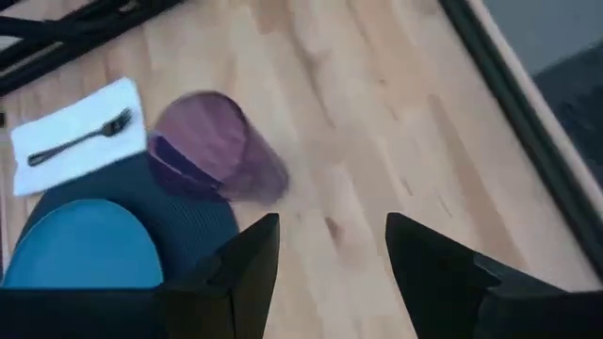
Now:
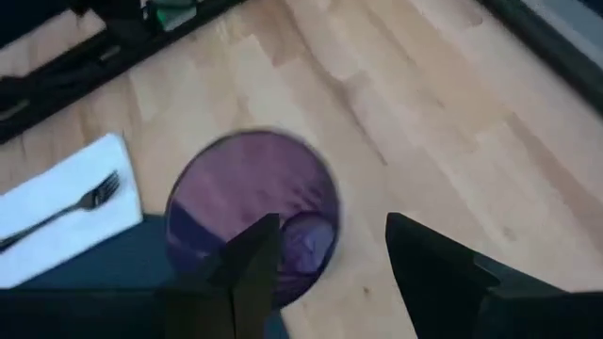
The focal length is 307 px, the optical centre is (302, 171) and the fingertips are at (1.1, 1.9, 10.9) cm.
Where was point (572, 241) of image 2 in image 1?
[458, 211]
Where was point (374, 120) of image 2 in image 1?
[329, 89]
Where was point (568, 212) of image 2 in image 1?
[459, 188]
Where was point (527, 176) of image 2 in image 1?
[433, 150]
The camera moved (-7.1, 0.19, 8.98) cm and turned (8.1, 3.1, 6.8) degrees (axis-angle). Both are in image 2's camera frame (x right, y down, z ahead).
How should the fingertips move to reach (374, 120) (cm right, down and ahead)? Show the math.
Same point in image 1: (329, 89)
Lens distortion: small
Without the rotation = (329, 89) rotated by (-8.1, -3.1, -6.8) degrees = (305, 133)
Parallax in x = 305 - 374 = -69 px
Pixels from centre = 305 - 302 = 3 px
Depth = (focal length * move right - pixels from centre * move ahead) / parallax = (307 * (-7.1) - 3 * 8.98) / (-69) = (-2179.7 - 26.94) / (-69) = -2206.64 / (-69) = 32.0 cm
Right of the camera = (x - centre x) * depth / focal length = (374 - 302) * 32.0 / 307 = 7.5 cm
Down from the camera = (y - centre y) * depth / focal length = (120 - 171) * 32.0 / 307 = -5.3 cm
Offset = (right, down, depth) - fingertips = (7.5, -5.3, 32.0) - (1.1, 1.9, 10.9) = (6.4, -7.2, 21.1) cm
Between the fingers? no
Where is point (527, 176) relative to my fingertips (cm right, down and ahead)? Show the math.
Same point in image 1: (433, 150)
Lens distortion: small
Without the rotation = (433, 150) rotated by (-8.1, -3.1, -6.8) degrees = (413, 179)
Parallax in x = 413 - 527 = -114 px
Pixels from centre = 413 - 302 = 111 px
Depth = (focal length * move right - pixels from centre * move ahead) / parallax = (307 * (-7.1) - 111 * 8.98) / (-114) = (-2179.7 - 996.78) / (-114) = -3176.48 / (-114) = 27.9 cm
Right of the camera ≈ 20.7 cm
Down from the camera ≈ 0.5 cm
Offset = (right, down, depth) - fingertips = (20.7, 0.5, 27.9) - (1.1, 1.9, 10.9) = (19.6, -1.4, 17.0) cm
Between the fingers? no
